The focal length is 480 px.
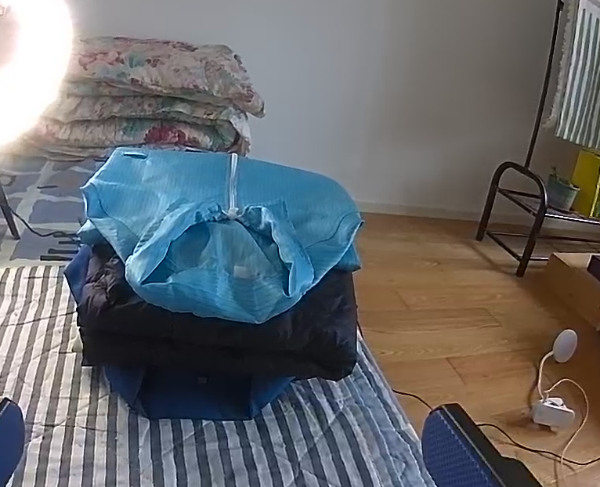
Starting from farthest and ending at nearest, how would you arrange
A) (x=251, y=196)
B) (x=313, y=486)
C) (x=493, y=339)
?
(x=493, y=339) → (x=251, y=196) → (x=313, y=486)

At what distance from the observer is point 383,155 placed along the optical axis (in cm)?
209.7

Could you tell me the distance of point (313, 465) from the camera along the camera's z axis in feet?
1.464

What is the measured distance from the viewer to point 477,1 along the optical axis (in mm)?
1943

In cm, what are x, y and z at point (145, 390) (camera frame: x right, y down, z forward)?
(-15.5, 15.1, 45.8)

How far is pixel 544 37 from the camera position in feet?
6.967

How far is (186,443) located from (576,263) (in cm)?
175.8

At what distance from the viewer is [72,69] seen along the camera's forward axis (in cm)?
111.1

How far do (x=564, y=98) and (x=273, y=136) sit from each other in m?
1.340

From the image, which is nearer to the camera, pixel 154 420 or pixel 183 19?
pixel 154 420

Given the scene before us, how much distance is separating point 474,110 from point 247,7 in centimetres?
116.5

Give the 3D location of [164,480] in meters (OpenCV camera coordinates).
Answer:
(-0.117, 0.218, 0.391)

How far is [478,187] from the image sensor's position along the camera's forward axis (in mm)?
2333

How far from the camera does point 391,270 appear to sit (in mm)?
1662

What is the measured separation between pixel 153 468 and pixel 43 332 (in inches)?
10.10

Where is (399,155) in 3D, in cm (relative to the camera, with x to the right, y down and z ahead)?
(45.6, -39.3, 212.3)

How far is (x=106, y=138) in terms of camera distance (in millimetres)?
1205

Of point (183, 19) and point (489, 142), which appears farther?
point (489, 142)

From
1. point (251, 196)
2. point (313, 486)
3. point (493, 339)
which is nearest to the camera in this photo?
point (313, 486)

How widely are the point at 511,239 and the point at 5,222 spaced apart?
2.049m

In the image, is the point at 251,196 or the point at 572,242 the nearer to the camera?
the point at 251,196

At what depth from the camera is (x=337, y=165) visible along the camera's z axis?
204.6cm

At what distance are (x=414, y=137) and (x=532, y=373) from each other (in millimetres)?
1227
